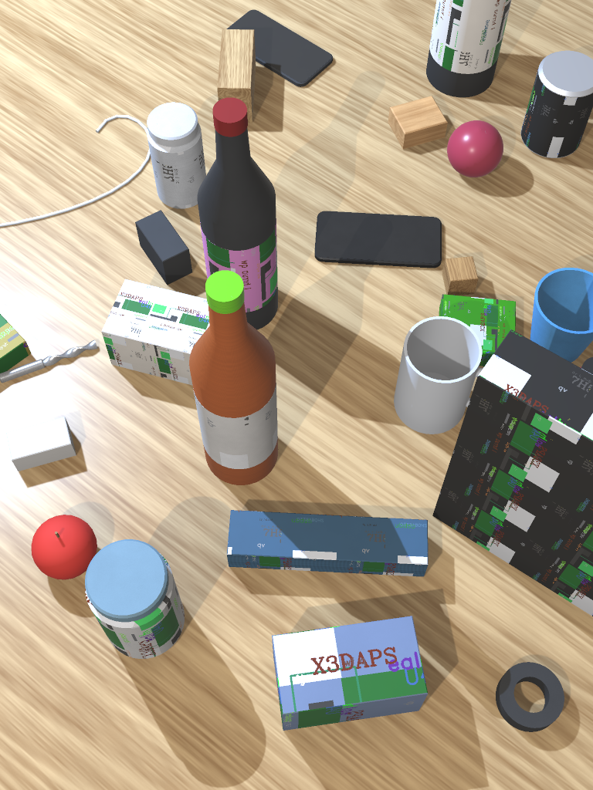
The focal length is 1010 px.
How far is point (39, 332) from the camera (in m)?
1.119
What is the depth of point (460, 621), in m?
0.963
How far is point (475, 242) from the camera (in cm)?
118.0
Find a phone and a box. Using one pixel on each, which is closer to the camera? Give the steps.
Phone: at (284, 49), depth ≈ 132.0 cm
Box: at (154, 330), depth ≈ 103.9 cm
Compare the depths: 103.9 < 132.0
Closer to the camera: box
